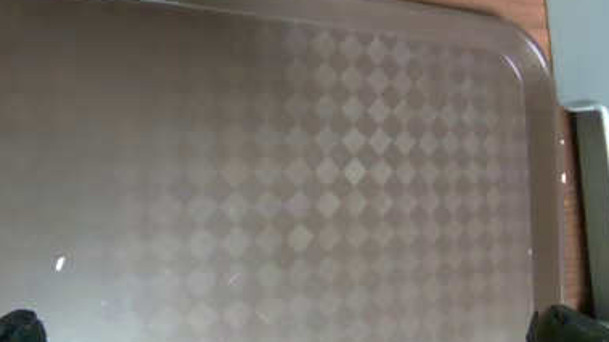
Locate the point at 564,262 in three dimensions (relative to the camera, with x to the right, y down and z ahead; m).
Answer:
(0.177, 0.062, 0.363)

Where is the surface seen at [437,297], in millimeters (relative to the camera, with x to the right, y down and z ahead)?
(81, 77, 322)

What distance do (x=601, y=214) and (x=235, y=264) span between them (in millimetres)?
251

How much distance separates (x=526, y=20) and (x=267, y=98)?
0.688ft

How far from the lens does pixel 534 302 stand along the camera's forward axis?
0.36 meters

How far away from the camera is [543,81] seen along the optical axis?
1.193ft

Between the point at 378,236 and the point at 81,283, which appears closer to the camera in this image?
the point at 81,283

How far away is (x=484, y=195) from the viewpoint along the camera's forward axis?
0.34 m

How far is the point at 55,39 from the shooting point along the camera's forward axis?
229 millimetres

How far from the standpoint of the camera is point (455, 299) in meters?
0.33

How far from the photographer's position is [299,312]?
28.0cm

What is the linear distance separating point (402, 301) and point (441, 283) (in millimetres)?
30

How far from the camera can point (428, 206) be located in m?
0.32

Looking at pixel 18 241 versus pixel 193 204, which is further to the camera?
pixel 193 204

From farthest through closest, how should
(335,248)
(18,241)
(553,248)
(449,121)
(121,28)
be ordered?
(553,248) → (449,121) → (335,248) → (121,28) → (18,241)

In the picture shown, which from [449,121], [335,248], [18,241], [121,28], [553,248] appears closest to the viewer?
[18,241]

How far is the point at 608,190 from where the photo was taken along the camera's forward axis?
0.35m

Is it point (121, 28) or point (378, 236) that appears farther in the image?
point (378, 236)

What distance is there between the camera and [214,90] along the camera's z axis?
263 millimetres

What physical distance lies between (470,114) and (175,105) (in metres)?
0.19

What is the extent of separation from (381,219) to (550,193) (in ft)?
0.45

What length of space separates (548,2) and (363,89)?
17.5cm

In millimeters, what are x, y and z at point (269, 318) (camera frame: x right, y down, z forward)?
(-19, 76, 272)
